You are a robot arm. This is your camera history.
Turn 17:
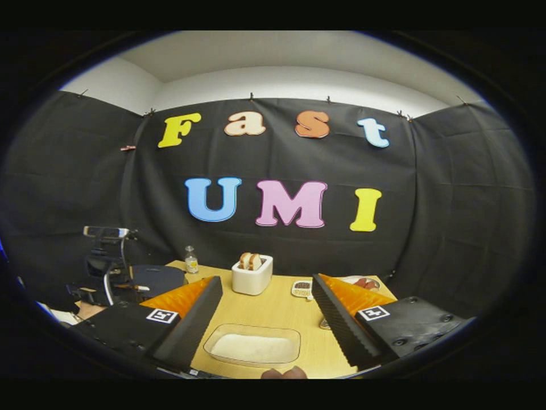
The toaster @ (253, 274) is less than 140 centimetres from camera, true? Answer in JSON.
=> {"value": true}
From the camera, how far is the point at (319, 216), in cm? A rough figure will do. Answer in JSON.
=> {"value_cm": 85}
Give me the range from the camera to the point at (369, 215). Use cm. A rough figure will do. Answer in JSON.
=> {"value_cm": 83}
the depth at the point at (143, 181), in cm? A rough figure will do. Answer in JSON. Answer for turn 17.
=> {"value_cm": 76}
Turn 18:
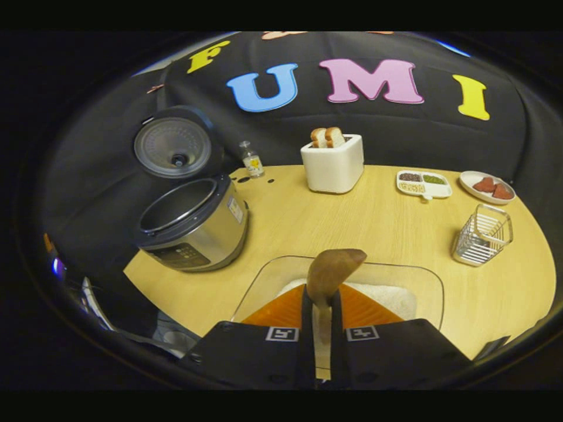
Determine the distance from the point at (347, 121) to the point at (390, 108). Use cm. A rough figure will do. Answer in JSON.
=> {"value_cm": 19}
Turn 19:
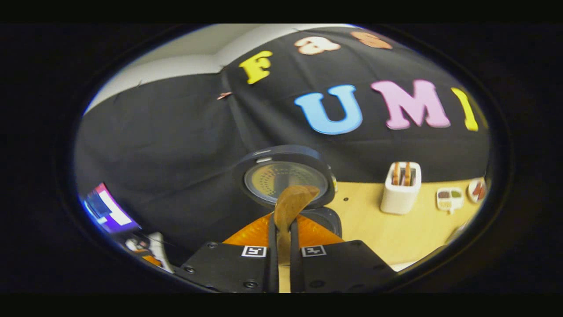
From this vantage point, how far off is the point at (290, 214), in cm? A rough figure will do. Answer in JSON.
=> {"value_cm": 12}
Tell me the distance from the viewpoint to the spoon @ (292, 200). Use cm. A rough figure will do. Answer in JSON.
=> {"value_cm": 12}
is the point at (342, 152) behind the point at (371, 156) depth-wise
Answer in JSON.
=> {"value": true}
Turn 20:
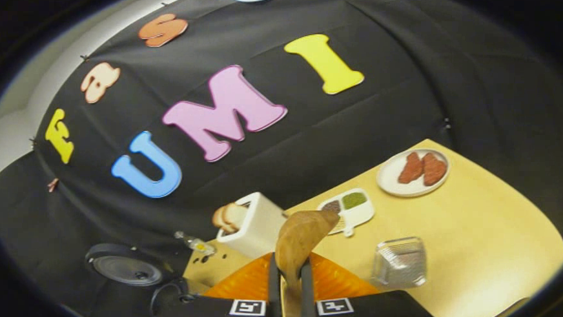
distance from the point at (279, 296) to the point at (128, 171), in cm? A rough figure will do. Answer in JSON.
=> {"value_cm": 88}
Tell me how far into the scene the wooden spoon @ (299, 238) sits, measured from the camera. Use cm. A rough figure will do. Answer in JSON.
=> {"value_cm": 11}
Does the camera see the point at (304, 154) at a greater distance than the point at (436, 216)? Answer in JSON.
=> {"value": true}
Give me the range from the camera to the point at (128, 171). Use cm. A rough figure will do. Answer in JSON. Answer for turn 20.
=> {"value_cm": 64}
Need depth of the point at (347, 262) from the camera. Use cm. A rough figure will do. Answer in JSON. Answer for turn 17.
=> {"value_cm": 85}
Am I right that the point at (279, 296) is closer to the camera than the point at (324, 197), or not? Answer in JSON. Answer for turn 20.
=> {"value": true}
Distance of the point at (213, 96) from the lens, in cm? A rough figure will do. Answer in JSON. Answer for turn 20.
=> {"value_cm": 57}
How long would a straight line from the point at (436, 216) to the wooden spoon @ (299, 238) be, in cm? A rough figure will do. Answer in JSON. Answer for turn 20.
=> {"value_cm": 36}
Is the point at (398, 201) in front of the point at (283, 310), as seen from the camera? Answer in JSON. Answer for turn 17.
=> {"value": false}
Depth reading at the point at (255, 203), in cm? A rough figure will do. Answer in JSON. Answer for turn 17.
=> {"value_cm": 88}
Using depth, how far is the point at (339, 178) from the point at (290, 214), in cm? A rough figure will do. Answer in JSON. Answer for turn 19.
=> {"value_cm": 71}
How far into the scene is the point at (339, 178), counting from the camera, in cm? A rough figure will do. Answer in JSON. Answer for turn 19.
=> {"value_cm": 74}
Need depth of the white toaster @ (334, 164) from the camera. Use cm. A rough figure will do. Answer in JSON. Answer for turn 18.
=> {"value_cm": 40}
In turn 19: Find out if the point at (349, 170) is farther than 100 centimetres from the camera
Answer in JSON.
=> {"value": false}
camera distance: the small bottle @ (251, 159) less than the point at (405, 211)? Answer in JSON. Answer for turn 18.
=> {"value": false}
